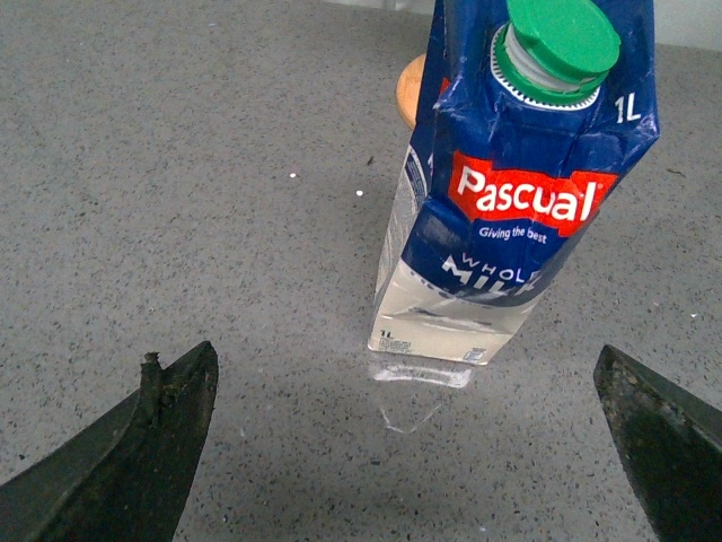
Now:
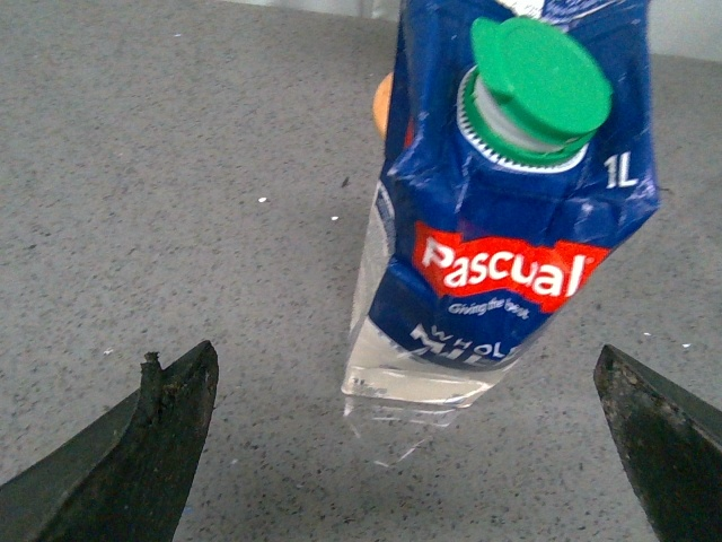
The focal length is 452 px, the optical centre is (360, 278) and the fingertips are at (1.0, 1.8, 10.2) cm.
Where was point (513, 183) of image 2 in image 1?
[536, 119]
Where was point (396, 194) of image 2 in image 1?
[437, 128]
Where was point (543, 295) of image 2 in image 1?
[560, 220]
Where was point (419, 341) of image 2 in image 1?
[449, 272]
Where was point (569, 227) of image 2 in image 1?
[583, 159]
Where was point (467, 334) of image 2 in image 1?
[493, 259]
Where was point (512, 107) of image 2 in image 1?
[538, 50]
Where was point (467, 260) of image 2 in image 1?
[496, 187]
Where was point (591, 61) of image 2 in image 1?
[604, 17]
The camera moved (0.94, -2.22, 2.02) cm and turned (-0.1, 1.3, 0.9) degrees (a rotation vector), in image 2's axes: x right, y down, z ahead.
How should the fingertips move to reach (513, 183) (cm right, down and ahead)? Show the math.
In image 1: (536, 119)
Lens distortion: small
Corrected for the turn = (536, 119) rotated by (0.1, -1.3, -0.9) degrees = (522, 117)
Shift in y = 117 - 183 = -66 px
Pixels from centre = 117 - 278 = -161 px
Depth = (focal length * move down - pixels from centre * move ahead) / shift = (452 * (-2.22) - (-161) * 2.02) / (-66) = (-1003.44 - (-325.22)) / (-66) = -678.22 / (-66) = 10.3 cm
Right of the camera = (x - centre x) * depth / focal length = (513 - 360) * 10.3 / 452 = 3.5 cm
Down from the camera = (y - centre y) * depth / focal length = (183 - 278) * 10.3 / 452 = -2.2 cm
Offset = (right, down, depth) - fingertips = (3.5, -2.2, 10.3) - (1.0, 1.8, 10.2) = (2.5, -4.0, 0.1) cm
Would closing now pinch that exact spot? no
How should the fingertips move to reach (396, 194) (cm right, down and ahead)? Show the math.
In image 1: (437, 128)
Lens distortion: small
Corrected for the turn = (437, 128) rotated by (0.1, -1.3, -0.9) degrees = (424, 127)
Shift in y = 127 - 194 = -67 px
Pixels from centre = 127 - 278 = -151 px
Depth = (focal length * move down - pixels from centre * move ahead) / shift = (452 * (-2.22) - (-151) * 2.02) / (-67) = (-1003.44 - (-305.02)) / (-67) = -698.42 / (-67) = 10.4 cm
Right of the camera = (x - centre x) * depth / focal length = (396 - 360) * 10.4 / 452 = 0.8 cm
Down from the camera = (y - centre y) * depth / focal length = (194 - 278) * 10.4 / 452 = -1.9 cm
Offset = (right, down, depth) - fingertips = (0.8, -1.9, 10.4) - (1.0, 1.8, 10.2) = (-0.2, -3.7, 0.2) cm
Would closing now pinch that exact spot? no
